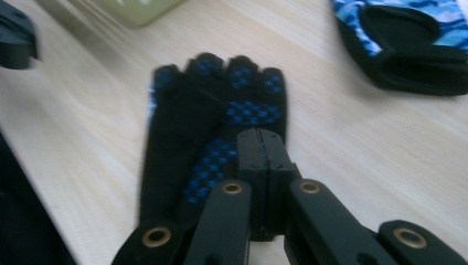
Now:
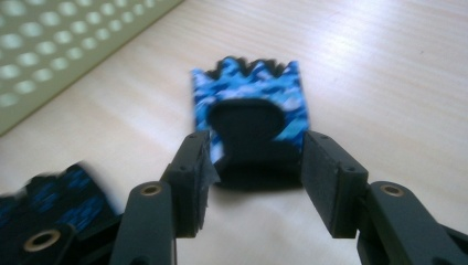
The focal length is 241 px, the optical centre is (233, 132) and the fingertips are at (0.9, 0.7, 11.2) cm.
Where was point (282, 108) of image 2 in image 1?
[437, 19]
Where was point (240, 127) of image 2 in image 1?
[392, 31]
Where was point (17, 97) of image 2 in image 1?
out of view
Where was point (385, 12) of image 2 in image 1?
out of view
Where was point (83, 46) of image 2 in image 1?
out of view
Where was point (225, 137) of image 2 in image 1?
[384, 35]
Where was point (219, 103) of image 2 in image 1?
[369, 6]
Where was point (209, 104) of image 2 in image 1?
[359, 6]
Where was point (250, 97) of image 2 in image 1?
[399, 6]
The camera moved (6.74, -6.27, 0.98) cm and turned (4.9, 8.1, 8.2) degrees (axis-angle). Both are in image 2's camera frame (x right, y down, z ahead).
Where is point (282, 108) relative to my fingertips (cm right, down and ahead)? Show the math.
Same point in image 1: (437, 19)
Lens distortion: small
Without the rotation = (437, 19) rotated by (-4.9, -8.1, -8.2) degrees = (365, 30)
Shift in x = 365 - 282 = 83 px
Pixels from centre = 365 - 233 = 132 px
Depth = (focal length · move right - pixels from centre · move ahead) / shift = (241 · 6.74 - 132 · 0.98) / 83 = (1624.34 - 129.36) / 83 = 1494.98 / 83 = 18.0 cm
Right of the camera = (x - centre x) · depth / focal length = (282 - 233) · 18.0 / 241 = 3.7 cm
Down from the camera = (y - centre y) · depth / focal length = (108 - 132) · 18.0 / 241 = -1.8 cm
From the fingertips = (right, down, depth) - fingertips = (3.7, -1.8, 18.0) - (0.9, 0.7, 11.2) = (2.8, -2.5, 6.8) cm
Between the fingers? no
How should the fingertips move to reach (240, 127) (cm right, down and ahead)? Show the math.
Same point in image 1: (392, 31)
Lens distortion: small
Without the rotation = (392, 31) rotated by (-4.9, -8.1, -8.2) degrees = (330, 44)
Shift in x = 330 - 240 = 90 px
Pixels from centre = 330 - 233 = 97 px
Depth = (focal length · move right - pixels from centre · move ahead) / shift = (241 · 6.74 - 97 · 0.98) / 90 = (1624.34 - 95.06) / 90 = 1529.28 / 90 = 17.0 cm
Right of the camera = (x - centre x) · depth / focal length = (240 - 233) · 17.0 / 241 = 0.5 cm
Down from the camera = (y - centre y) · depth / focal length = (127 - 132) · 17.0 / 241 = -0.4 cm
From the fingertips = (right, down, depth) - fingertips = (0.5, -0.4, 17.0) - (0.9, 0.7, 11.2) = (-0.4, -1.1, 5.8) cm
Between the fingers? no
